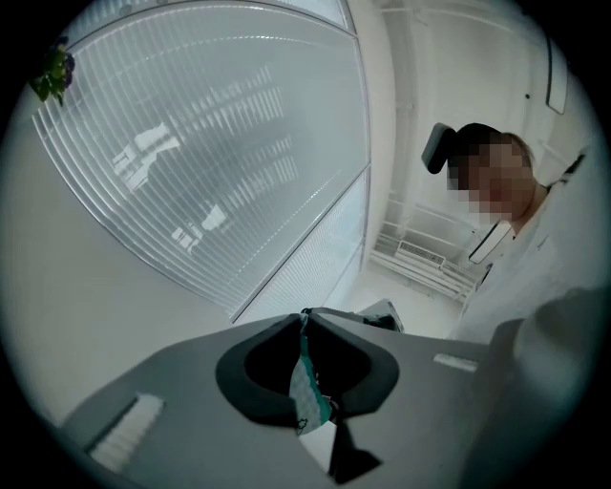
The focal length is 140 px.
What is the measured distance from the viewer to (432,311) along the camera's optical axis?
227.3 centimetres

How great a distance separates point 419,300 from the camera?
8.132ft

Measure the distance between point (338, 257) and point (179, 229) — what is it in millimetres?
1312

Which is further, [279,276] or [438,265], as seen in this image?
[438,265]

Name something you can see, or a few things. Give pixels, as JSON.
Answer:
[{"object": "pouch", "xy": [306, 386]}]

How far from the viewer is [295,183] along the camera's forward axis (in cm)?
64.0

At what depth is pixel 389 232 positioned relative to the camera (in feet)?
9.629

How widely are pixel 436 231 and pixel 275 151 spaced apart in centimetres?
307.5

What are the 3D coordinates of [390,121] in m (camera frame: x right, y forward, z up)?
(1.066, 1.348, 1.519)

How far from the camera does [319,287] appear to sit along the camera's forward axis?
1.340 metres

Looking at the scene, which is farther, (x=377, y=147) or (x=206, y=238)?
(x=377, y=147)

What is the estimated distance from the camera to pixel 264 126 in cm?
41.6

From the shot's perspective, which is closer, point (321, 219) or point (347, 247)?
point (321, 219)

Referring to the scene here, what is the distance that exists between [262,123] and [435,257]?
10.032 feet

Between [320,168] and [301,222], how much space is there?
1.027 ft

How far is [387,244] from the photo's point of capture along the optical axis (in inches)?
119.05

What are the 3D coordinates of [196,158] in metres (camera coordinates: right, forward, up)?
(-0.304, 0.306, 0.231)

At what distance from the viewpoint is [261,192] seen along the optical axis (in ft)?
1.697
